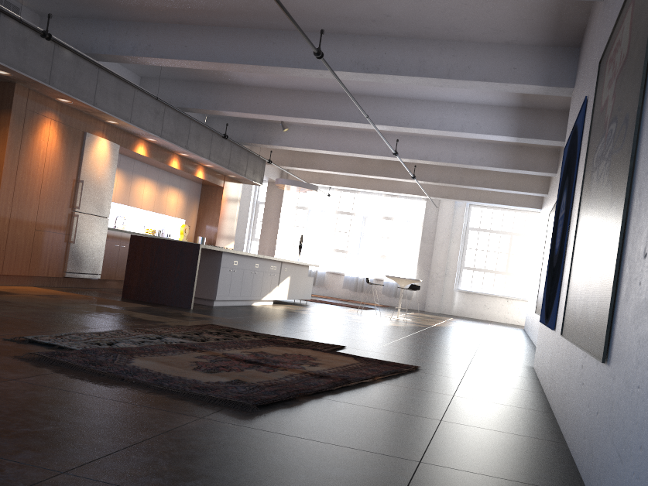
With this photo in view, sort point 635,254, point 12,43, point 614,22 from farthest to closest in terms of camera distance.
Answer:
point 12,43 > point 614,22 > point 635,254

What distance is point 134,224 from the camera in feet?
45.9

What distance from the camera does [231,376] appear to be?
4.50 meters

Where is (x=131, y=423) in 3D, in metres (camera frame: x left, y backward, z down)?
(0.88, -3.11, 0.82)

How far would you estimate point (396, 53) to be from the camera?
8.98m

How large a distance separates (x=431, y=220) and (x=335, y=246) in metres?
3.44

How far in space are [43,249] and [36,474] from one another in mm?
8544

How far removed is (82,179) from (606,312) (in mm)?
9315

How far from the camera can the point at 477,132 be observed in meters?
11.5

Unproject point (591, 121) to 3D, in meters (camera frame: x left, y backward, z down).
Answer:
(-2.05, -5.22, -0.93)

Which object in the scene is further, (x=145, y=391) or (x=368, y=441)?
(x=145, y=391)

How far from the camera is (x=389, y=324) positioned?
1294 cm

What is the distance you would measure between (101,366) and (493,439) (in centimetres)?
243

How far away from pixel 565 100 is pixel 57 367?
29.1 feet

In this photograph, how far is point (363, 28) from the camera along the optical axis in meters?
8.87

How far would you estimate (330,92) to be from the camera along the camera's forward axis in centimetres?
1221

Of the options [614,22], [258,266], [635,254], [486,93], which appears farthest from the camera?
[258,266]

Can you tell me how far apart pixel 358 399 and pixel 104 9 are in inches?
293

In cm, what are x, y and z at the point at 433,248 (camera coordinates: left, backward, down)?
(-366, -2274, 20)

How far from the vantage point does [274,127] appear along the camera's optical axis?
15.6m

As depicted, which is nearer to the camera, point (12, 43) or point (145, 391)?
point (145, 391)

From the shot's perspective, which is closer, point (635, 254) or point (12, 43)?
point (635, 254)

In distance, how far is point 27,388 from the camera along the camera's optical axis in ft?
11.6
